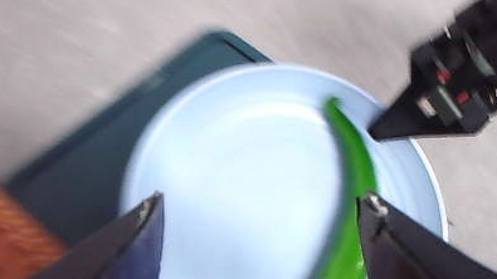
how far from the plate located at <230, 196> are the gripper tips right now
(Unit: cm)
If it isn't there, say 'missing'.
24.7 cm
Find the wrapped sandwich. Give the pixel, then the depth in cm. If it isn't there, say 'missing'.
missing
